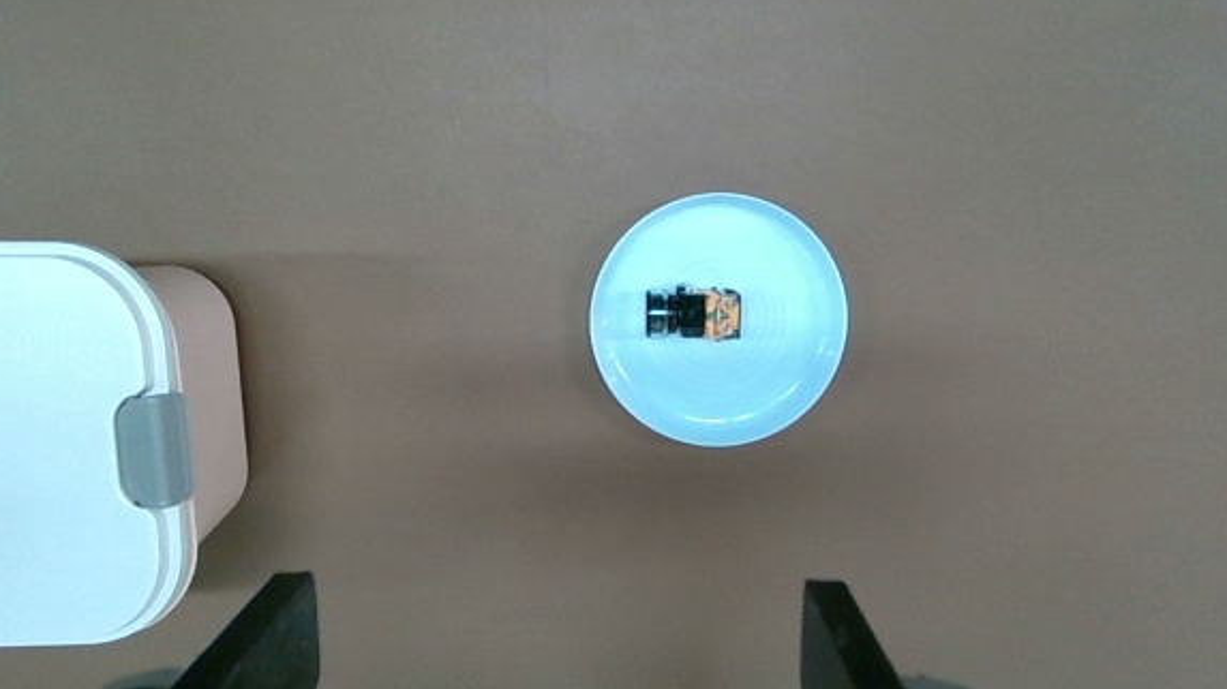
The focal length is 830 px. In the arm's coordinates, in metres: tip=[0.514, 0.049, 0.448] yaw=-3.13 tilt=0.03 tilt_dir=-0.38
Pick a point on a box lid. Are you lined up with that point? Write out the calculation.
Box lid: pixel (63, 471)
Spot straight below the gripper: (617, 316)
Gap right in the image ≈ -0.320 m
Gap up in the image ≈ -0.070 m
Image right, in the arm's axes = (cos(yaw), sin(yaw)) = (cos(-3.13), sin(-3.13)) = (-1.000, -0.012)
Image up, in the arm's axes = (-sin(yaw), cos(yaw)) = (0.012, -1.000)
Move = gap right * image right + gap up * image up = -0.320 * (-1.000, -0.012) + (-0.070) * (0.012, -1.000) = (0.319, 0.074) m
Goal = tip + move = (0.514, 0.049) + (0.319, 0.074) = (0.833, 0.123) m
Length of the move = sqrt(0.319^2 + 0.074^2) = 0.327 m
Lined up (within 0.02 m)? 0.327 >= 0.02, so no
